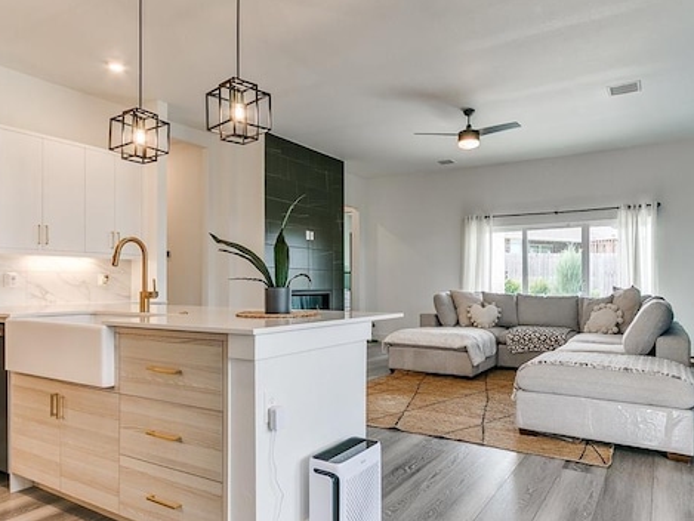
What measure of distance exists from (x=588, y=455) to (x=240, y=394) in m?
2.25

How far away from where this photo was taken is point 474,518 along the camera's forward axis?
207cm

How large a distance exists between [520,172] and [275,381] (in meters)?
6.18

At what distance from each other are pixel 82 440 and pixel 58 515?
42 cm

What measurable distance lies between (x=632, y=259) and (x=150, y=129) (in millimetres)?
5633

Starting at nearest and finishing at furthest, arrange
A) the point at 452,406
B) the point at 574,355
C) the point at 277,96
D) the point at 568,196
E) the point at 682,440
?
the point at 682,440, the point at 574,355, the point at 452,406, the point at 277,96, the point at 568,196

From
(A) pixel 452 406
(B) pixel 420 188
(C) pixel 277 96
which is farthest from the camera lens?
(B) pixel 420 188

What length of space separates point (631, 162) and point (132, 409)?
6439 millimetres

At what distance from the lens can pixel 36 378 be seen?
2368 millimetres

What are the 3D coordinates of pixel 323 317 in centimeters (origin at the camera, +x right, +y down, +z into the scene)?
(-9, 24, 207)

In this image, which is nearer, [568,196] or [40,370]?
[40,370]

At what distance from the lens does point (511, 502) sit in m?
2.21

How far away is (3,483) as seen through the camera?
8.63ft

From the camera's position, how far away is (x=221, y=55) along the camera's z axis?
12.9 ft

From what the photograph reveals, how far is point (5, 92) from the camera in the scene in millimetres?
4391

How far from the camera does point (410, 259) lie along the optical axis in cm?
796

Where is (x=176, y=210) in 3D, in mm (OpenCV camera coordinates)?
(-2040, -594, 6085)

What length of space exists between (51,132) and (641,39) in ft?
16.4

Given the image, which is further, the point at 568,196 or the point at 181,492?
the point at 568,196

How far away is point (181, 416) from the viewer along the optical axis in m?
1.79

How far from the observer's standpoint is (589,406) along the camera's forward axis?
9.56ft

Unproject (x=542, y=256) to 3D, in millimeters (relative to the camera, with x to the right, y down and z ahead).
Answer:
(2832, -51, 6780)

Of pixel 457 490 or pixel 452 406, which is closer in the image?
pixel 457 490
